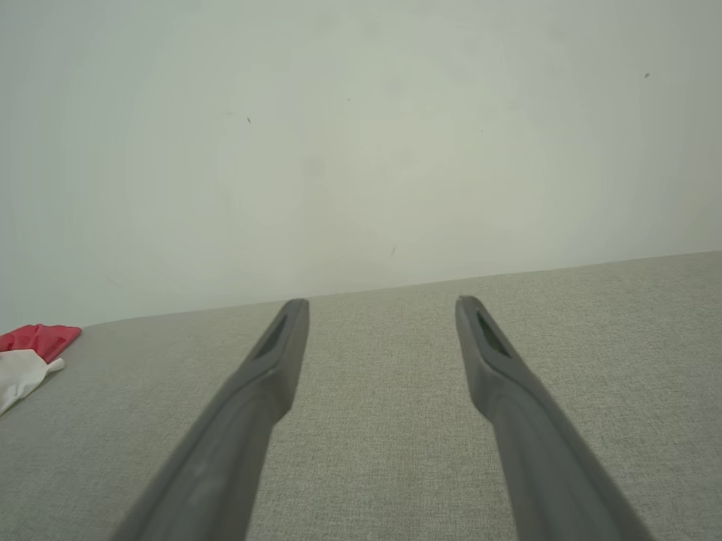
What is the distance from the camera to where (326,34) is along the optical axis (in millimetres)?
549

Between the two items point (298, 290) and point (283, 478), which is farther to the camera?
point (298, 290)

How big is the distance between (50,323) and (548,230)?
106.4 cm

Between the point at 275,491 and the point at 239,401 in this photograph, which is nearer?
the point at 239,401

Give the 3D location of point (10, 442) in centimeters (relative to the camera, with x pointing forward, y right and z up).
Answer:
(34.7, -32.8, -16.0)

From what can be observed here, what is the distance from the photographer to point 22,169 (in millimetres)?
749

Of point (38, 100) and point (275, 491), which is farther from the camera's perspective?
point (38, 100)

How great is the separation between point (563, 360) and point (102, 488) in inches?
13.98

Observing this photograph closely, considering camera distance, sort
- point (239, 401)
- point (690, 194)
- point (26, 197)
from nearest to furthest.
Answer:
1. point (239, 401)
2. point (690, 194)
3. point (26, 197)

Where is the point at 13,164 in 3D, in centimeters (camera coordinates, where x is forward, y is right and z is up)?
(75.1, -66.0, 20.1)

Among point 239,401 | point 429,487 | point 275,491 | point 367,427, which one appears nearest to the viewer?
point 239,401

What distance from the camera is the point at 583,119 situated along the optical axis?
0.500 meters

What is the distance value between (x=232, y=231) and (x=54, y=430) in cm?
41.2

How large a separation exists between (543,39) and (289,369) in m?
0.577

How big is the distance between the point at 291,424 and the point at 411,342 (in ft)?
0.421

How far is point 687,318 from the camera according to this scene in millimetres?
282

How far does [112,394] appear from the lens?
0.375 m

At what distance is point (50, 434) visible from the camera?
0.339 m

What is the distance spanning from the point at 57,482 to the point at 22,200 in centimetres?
72.3

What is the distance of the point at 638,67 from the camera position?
465 mm

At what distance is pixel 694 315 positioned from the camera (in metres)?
0.282

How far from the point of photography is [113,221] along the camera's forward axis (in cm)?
74.1

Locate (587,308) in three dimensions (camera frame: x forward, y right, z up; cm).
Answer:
(32.6, 21.5, -3.5)
